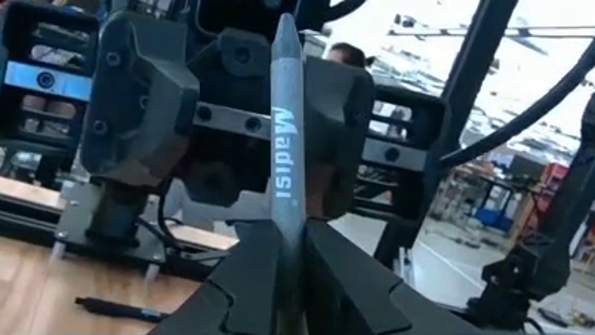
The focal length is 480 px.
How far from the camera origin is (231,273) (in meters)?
0.08

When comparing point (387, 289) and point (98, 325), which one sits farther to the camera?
point (98, 325)

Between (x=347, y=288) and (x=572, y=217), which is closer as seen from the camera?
(x=347, y=288)

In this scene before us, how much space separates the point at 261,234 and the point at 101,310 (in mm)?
409

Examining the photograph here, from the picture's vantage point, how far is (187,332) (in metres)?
0.06

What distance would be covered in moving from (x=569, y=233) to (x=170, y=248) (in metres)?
0.55

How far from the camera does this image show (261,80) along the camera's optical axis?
193 millimetres

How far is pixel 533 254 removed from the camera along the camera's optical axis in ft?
2.42

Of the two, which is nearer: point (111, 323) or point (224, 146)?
point (224, 146)

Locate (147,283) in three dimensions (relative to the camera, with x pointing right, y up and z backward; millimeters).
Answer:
(-171, -132, -532)

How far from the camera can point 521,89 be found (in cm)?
505.1

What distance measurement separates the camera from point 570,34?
192.79 inches

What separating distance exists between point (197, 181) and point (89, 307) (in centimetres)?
31.5

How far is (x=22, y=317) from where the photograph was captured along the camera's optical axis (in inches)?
15.36

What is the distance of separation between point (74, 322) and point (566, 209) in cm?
63.3

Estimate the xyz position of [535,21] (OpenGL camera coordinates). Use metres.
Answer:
(2.345, 1.452, -4.977)

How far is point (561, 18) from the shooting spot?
4820 mm

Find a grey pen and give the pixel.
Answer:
[280, 205]
